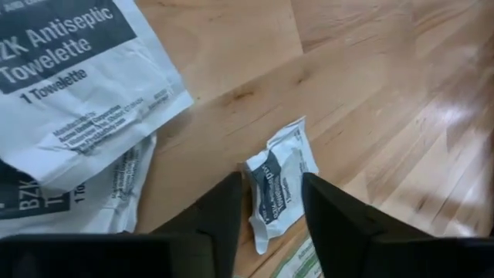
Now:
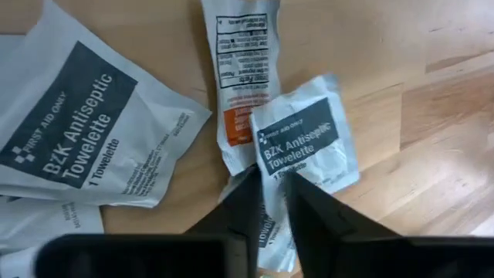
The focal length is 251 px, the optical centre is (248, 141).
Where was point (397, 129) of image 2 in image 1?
[285, 22]
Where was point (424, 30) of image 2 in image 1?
out of view
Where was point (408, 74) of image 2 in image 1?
out of view
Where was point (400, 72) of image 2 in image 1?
out of view
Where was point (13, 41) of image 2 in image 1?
out of view
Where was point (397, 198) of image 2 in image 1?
[315, 119]
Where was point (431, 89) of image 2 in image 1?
out of view
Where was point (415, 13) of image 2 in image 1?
out of view
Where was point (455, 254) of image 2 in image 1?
on the gripper
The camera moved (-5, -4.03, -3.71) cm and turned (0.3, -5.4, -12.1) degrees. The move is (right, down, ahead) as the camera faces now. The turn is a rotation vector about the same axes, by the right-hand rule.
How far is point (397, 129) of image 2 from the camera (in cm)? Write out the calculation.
Match in image 1: (285, 22)
Lens distortion: small
With the camera's turn undone = (285, 22) rotated by (-0.3, 5.4, 12.1) degrees = (334, 34)
Disparity in y = 34 - 129 = -95 px
Pixels from centre = 34 - 141 = -107 px
Depth = (focal length × move down - pixels from centre × move ahead) / disparity = (251 × (-4.03) - (-107) × (-3.71)) / (-95) = (-1011.53 - 396.97) / (-95) = -1408.5 / (-95) = 14.8 cm
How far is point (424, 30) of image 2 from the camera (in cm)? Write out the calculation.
Match in image 1: out of view, so can't triangulate
Estimated depth ≈ 13.4 cm
